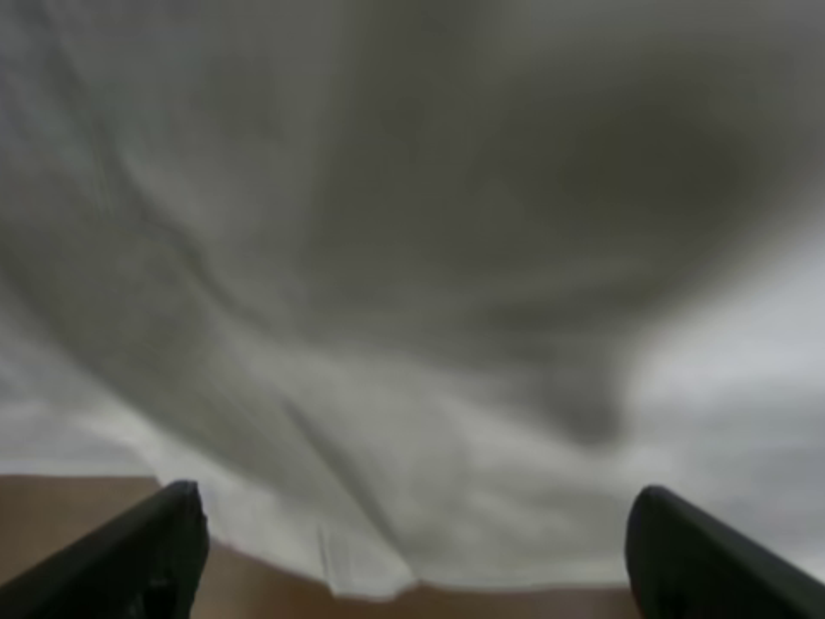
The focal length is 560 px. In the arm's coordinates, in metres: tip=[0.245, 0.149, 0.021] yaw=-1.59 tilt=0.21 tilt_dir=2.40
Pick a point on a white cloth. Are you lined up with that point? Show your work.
White cloth: pixel (464, 263)
Going straight down, the gripper lands at: (438, 380)
Offset right in the picture ≈ 0.003 m
Offset up in the picture ≈ 0.029 m
Picture right, in the arm's axes = (cos(yaw), sin(yaw)) = (cos(-1.59), sin(-1.59)) = (-0.019, -1.000)
Picture up, in the arm's axes = (-sin(yaw), cos(yaw)) = (1.000, -0.019)
Move = offset right × picture right + offset up × picture up = 0.003 × (-0.019, -1.000) + 0.029 × (1.000, -0.019) = (0.029, -0.004) m
Goal = tip + move = (0.245, 0.149) + (0.029, -0.004) = (0.274, 0.145) m
Length of the move = √(0.029² + (-0.004)²) = 0.029 m
Lined up (within 0.02 m)? 0.029 ≥ 0.02, so no
